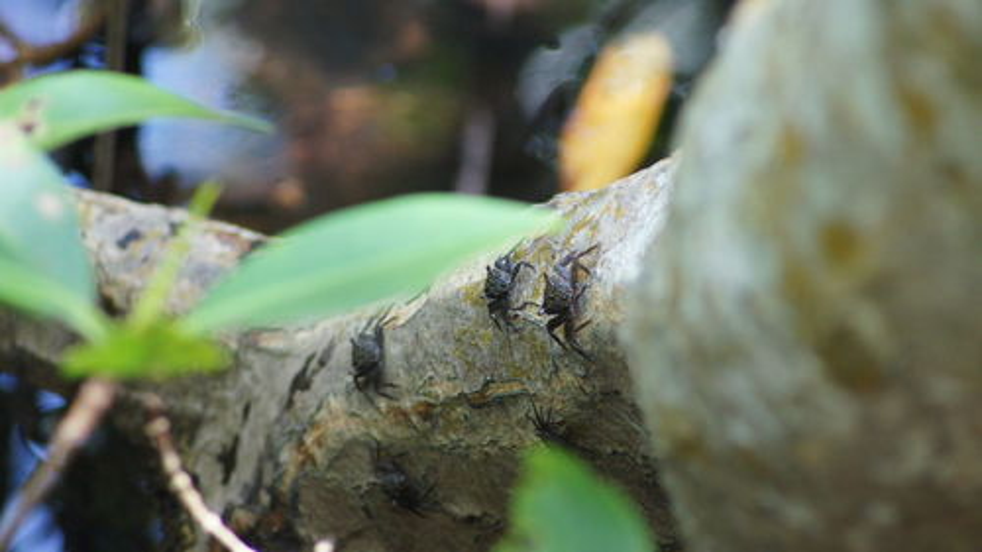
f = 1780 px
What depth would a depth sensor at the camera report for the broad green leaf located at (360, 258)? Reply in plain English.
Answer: Along the camera's viewing axis, the broad green leaf located at (360, 258) is 18.7in out.
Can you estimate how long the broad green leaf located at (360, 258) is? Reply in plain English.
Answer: Along its longest axis, the broad green leaf located at (360, 258) measures 3.9in.
